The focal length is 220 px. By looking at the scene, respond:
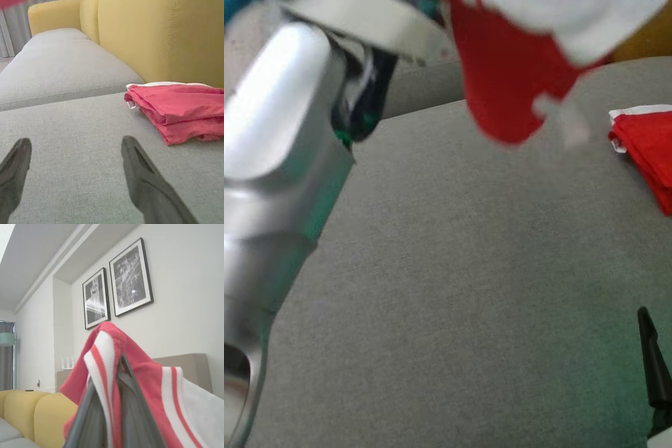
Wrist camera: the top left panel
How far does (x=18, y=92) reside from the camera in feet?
2.14

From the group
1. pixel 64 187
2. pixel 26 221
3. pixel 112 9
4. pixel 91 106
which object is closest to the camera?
pixel 26 221

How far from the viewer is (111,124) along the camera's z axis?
35.7 centimetres

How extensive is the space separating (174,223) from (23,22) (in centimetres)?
381.8

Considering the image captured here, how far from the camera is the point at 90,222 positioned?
20.1 cm

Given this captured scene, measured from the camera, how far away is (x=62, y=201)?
21.9 cm

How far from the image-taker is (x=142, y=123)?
1.174 ft

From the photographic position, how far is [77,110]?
424 mm

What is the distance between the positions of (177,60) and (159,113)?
0.39 metres

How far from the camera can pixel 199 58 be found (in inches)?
25.72

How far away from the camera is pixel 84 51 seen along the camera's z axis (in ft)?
3.50

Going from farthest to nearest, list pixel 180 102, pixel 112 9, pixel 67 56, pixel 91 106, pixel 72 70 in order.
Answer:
pixel 112 9, pixel 67 56, pixel 72 70, pixel 91 106, pixel 180 102

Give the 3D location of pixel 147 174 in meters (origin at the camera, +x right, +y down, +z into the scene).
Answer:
(0.013, 0.023, 0.085)

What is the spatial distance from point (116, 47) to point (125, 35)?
184mm

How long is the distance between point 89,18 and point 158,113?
1718 millimetres

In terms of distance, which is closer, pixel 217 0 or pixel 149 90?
pixel 149 90

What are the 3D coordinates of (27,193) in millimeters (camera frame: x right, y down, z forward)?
(-90, 89, 226)

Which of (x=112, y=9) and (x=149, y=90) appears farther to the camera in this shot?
(x=112, y=9)

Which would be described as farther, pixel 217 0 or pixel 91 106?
pixel 217 0

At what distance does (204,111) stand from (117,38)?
0.88 meters

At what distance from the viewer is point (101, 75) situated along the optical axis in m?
0.72

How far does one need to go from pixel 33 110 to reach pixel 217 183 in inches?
13.45

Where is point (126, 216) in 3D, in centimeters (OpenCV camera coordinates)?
(1.4, 9.8, 20.8)
